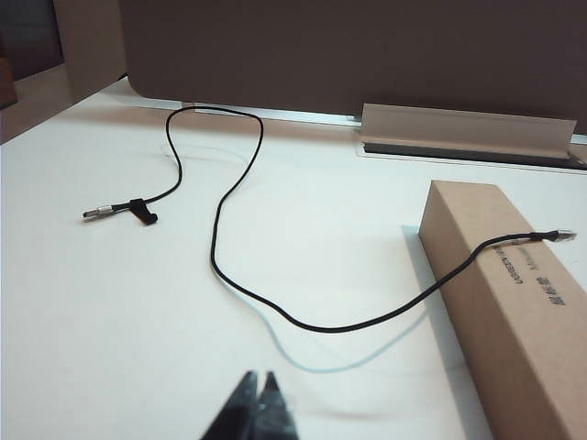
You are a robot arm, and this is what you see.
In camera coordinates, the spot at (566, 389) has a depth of 207 mm.
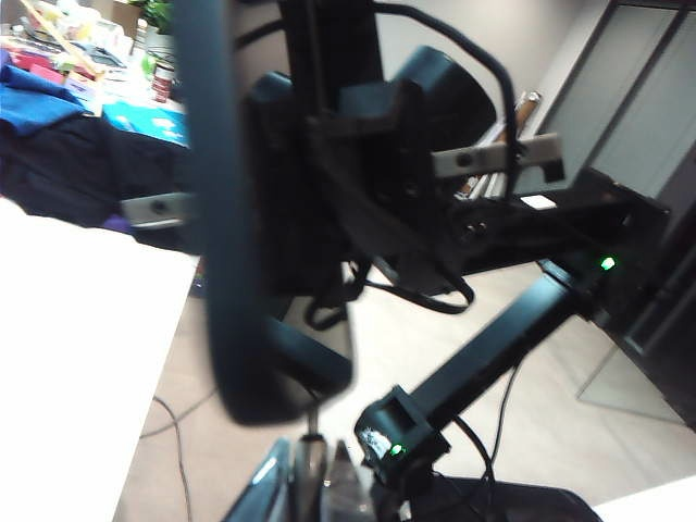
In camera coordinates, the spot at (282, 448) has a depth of 91 mm.
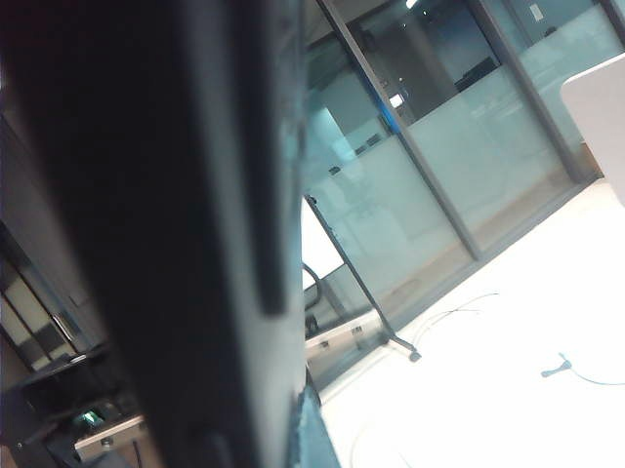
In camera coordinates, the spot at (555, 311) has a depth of 843 mm.
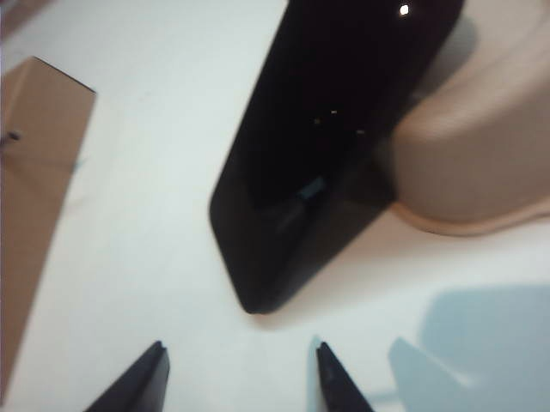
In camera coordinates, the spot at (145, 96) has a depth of 355 mm.
